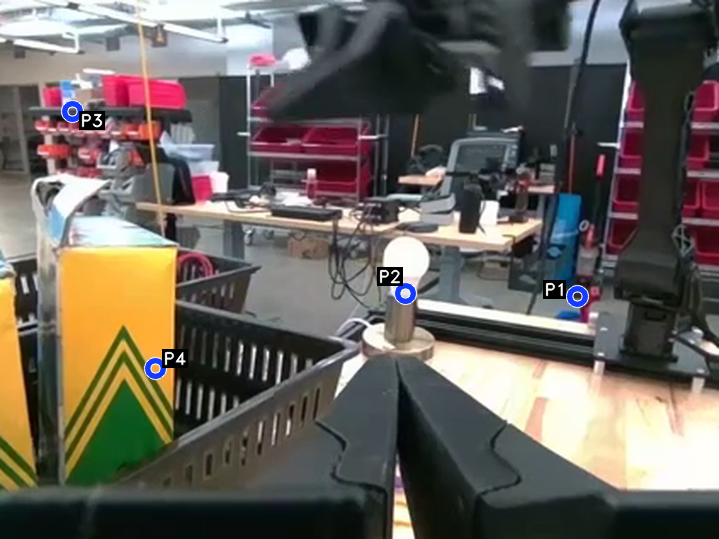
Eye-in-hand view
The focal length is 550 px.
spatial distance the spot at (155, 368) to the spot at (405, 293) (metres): 0.587
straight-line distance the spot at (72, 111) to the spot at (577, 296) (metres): 3.147
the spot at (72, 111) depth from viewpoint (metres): 2.900
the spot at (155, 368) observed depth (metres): 0.133
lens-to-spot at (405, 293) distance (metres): 0.710
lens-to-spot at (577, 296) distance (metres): 3.531
